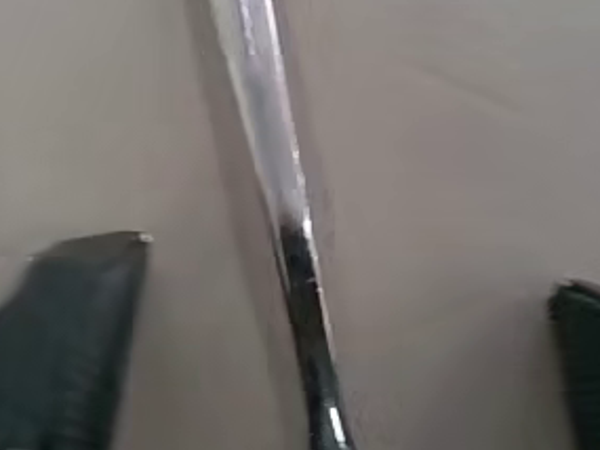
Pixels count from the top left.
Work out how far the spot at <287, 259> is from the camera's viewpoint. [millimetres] 104 mm.
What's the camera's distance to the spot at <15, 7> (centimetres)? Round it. 11 cm.
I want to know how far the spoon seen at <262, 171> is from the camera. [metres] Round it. 0.11 m.
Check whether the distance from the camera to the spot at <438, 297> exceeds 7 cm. Yes.
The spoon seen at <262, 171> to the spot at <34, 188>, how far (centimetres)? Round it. 3 cm.
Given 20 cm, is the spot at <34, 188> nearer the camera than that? Yes.
